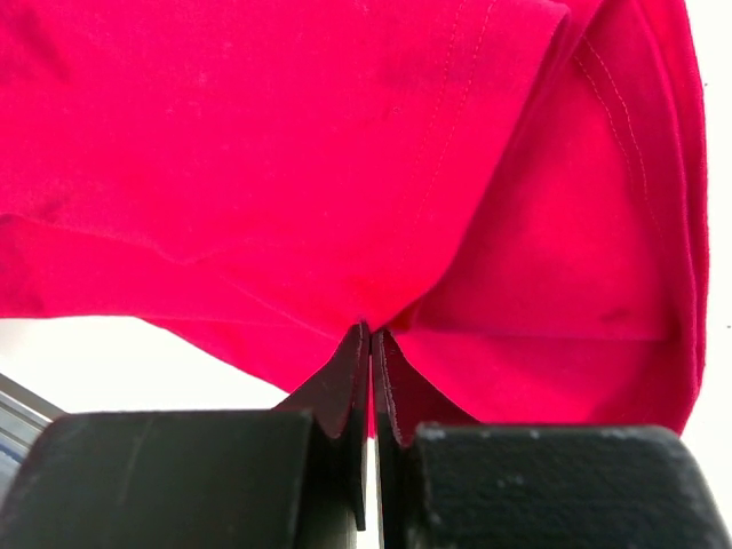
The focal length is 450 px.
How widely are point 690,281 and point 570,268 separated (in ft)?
0.114

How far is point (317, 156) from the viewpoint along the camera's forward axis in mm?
153

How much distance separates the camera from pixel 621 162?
5.32 inches

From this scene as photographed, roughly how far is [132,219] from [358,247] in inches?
3.60

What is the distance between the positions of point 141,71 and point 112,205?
5.2 centimetres

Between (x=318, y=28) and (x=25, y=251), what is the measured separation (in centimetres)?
16.7

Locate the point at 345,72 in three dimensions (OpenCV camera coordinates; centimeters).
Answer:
(-0.9, -6.4, 13.8)

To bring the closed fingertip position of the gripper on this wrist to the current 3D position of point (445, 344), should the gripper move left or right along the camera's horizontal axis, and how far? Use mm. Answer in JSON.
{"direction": "right", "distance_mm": 29}

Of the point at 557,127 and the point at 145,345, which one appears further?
the point at 145,345

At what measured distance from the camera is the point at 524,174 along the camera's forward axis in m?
0.145

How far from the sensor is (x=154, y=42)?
5.81 inches

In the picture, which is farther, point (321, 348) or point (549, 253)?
point (321, 348)

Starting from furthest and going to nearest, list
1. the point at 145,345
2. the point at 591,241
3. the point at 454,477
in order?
the point at 145,345
the point at 591,241
the point at 454,477

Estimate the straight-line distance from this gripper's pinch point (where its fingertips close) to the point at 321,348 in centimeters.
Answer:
5.3

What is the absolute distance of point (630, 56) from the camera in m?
0.119

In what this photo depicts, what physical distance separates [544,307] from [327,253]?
7.9 cm

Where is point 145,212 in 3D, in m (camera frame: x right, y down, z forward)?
(-0.089, -0.027, 0.174)

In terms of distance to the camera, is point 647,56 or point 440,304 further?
point 440,304

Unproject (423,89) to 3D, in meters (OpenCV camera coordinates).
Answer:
(0.015, -0.058, 0.135)

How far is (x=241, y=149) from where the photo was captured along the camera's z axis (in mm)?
158

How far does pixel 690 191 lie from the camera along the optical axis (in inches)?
5.06

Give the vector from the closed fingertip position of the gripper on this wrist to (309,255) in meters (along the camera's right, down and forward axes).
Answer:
(-0.023, -0.028, 0.018)

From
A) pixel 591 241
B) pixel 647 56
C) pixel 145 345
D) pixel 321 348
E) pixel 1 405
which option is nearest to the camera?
pixel 647 56

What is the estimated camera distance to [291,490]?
3.3 cm

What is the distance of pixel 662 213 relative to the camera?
0.134m

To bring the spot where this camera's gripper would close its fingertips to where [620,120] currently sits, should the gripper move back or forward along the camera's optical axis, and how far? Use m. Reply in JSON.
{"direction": "back", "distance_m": 0.021}

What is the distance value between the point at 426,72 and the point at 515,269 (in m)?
0.071
